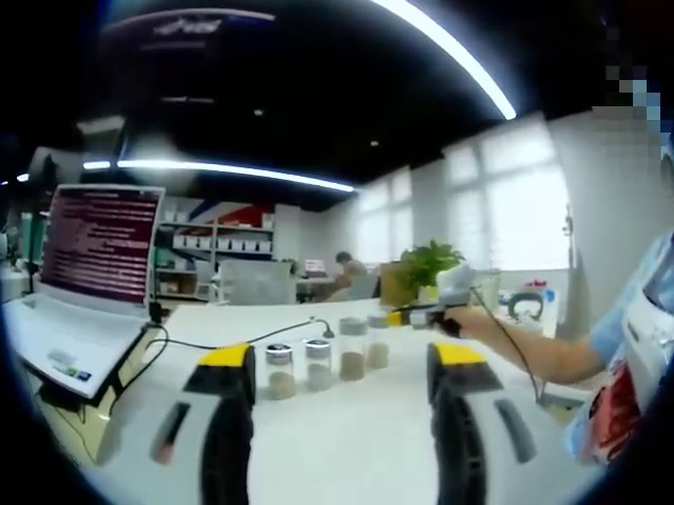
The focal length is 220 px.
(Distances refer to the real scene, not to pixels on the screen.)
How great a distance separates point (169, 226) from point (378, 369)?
5.428 m

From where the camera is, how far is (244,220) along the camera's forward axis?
16.262 ft

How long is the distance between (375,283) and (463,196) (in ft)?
5.602

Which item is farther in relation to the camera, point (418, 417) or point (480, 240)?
point (480, 240)

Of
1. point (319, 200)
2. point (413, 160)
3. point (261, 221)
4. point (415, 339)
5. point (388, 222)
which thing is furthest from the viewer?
point (319, 200)

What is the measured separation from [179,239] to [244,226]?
65.63 inches

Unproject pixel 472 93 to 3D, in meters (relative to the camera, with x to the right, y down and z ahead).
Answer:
(1.509, -1.825, 1.731)

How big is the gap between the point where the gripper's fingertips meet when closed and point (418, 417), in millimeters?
269

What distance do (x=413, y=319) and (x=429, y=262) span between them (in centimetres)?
75.3

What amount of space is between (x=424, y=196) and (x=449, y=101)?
1.512 m

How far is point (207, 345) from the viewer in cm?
48.1

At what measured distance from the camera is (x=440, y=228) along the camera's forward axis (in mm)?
2886

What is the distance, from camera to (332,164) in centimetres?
387.0

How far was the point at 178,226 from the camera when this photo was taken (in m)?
4.095

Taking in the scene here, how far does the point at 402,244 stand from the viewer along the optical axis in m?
3.532

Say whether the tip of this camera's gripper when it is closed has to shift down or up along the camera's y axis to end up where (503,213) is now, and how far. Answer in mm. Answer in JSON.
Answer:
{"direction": "up", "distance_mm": 483}

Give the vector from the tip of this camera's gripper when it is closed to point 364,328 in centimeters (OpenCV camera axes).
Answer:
(4.7, 10.5, 29.0)

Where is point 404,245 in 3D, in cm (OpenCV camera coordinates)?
(101.3, -6.9, 348.0)

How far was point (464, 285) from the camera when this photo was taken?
365 mm

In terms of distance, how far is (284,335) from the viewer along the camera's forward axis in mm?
670

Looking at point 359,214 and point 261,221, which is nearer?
point 359,214

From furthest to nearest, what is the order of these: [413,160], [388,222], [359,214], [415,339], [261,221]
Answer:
[261,221], [359,214], [388,222], [413,160], [415,339]

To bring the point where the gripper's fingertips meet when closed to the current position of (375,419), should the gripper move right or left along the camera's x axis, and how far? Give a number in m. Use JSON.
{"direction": "right", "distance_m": 0.052}

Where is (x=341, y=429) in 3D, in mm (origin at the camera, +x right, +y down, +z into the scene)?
(-1, 253, 232)

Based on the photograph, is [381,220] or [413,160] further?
[381,220]

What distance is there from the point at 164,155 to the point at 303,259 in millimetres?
4062

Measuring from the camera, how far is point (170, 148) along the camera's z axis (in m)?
2.583
